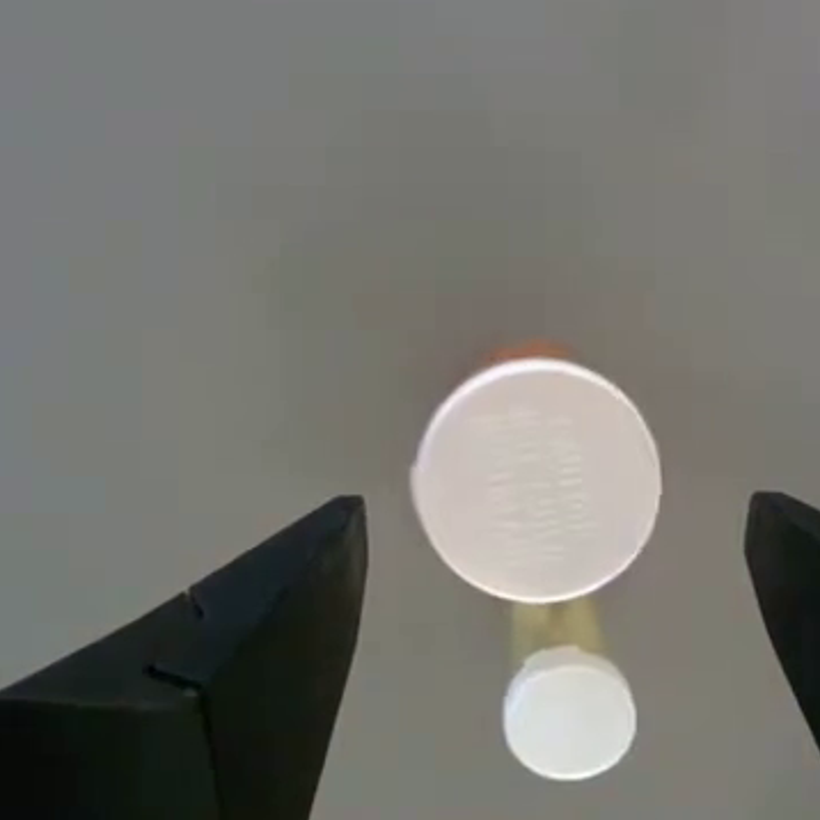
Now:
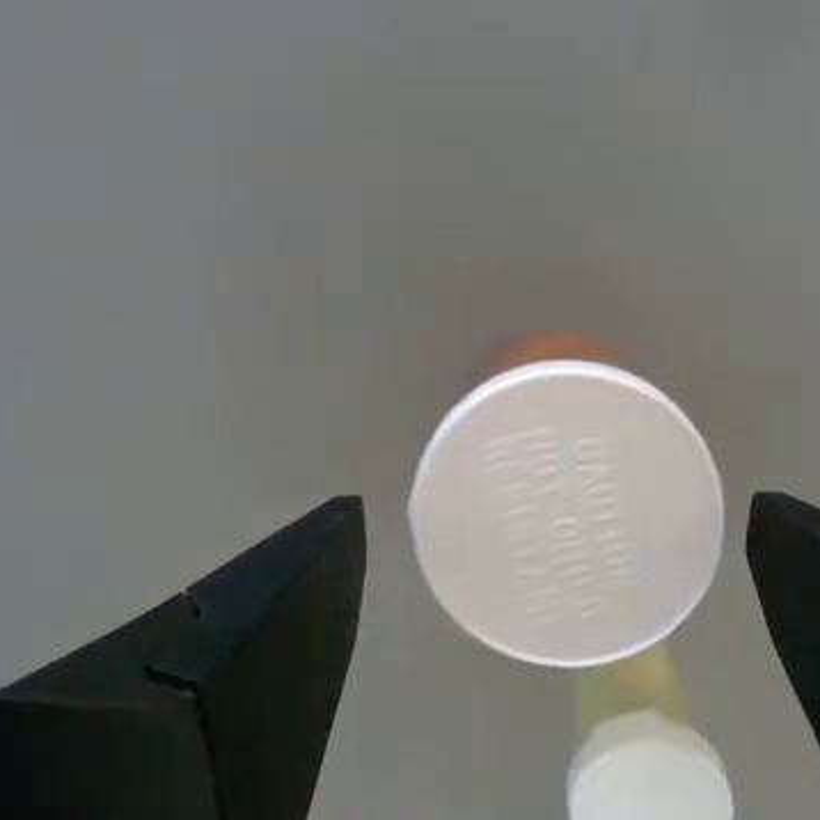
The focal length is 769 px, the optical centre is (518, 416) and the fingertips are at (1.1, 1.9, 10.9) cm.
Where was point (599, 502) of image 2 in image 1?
[566, 471]
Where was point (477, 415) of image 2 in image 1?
[468, 402]
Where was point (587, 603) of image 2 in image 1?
[550, 550]
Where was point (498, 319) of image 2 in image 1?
[482, 323]
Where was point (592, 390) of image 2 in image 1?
[561, 383]
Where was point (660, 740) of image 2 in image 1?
[579, 666]
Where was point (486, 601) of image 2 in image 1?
[472, 547]
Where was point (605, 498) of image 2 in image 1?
[572, 468]
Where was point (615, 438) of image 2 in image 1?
[579, 421]
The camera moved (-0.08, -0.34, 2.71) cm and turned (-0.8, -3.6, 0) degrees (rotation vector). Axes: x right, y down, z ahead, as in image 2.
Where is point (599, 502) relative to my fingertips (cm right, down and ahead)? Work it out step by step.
Match in image 1: (566, 471)
Lens distortion: small
Corrected for the turn = (566, 471) rotated by (0.8, 3.6, 0) degrees = (615, 461)
Shift in y = 461 - 502 = -41 px
Pixels from centre = 461 - 416 = 45 px
Depth = (focal length * move down - pixels from centre * move ahead) / shift = (769 * (-0.34) - 45 * 2.71) / (-41) = (-261.46 - 121.95) / (-41) = -383.41 / (-41) = 9.4 cm
Right of the camera = (x - centre x) * depth / focal length = (599 - 518) * 9.4 / 769 = 1.0 cm
Down from the camera = (y - centre y) * depth / focal length = (502 - 416) * 9.4 / 769 = 1.1 cm
From the fingertips = (right, down, depth) - fingertips = (1.0, 1.1, 9.4) - (1.1, 1.9, 10.9) = (-0.1, -0.8, -1.5) cm
Is that point where the fingertips would close? maybe
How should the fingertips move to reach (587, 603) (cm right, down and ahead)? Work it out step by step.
Match in image 1: (550, 550)
Lens distortion: small
Corrected for the turn = (550, 550) rotated by (0.8, 3.6, 0) degrees = (598, 540)
Shift in y = 540 - 603 = -63 px
Pixels from centre = 540 - 416 = 124 px
Depth = (focal length * move down - pixels from centre * move ahead) / shift = (769 * (-0.34) - 124 * 2.71) / (-63) = (-261.46 - 336.04) / (-63) = -597.5 / (-63) = 9.5 cm
Right of the camera = (x - centre x) * depth / focal length = (587 - 518) * 9.5 / 769 = 0.9 cm
Down from the camera = (y - centre y) * depth / focal length = (603 - 416) * 9.5 / 769 = 2.3 cm
From the fingertips = (right, down, depth) - fingertips = (0.9, 2.3, 9.5) - (1.1, 1.9, 10.9) = (-0.2, 0.4, -1.4) cm
Is that point where the fingertips would close? yes
